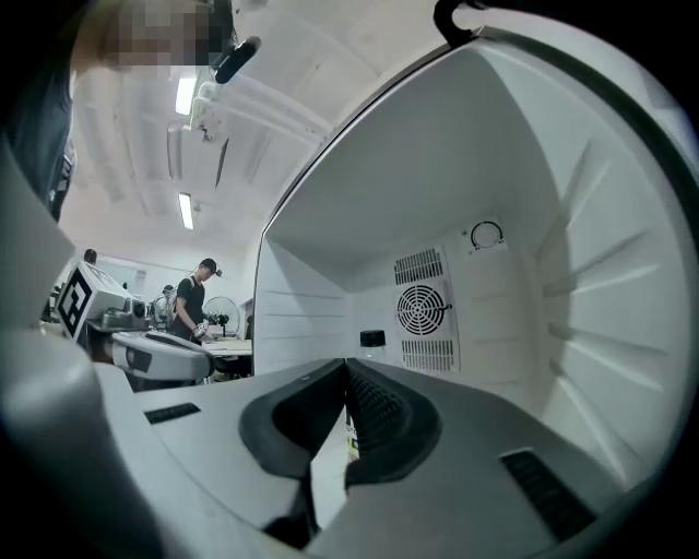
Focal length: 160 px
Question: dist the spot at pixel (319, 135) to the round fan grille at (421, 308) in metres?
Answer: ~1.959 m

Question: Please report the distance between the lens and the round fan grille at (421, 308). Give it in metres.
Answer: ~0.255 m

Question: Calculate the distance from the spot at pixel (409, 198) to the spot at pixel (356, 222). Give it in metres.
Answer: ~0.086 m

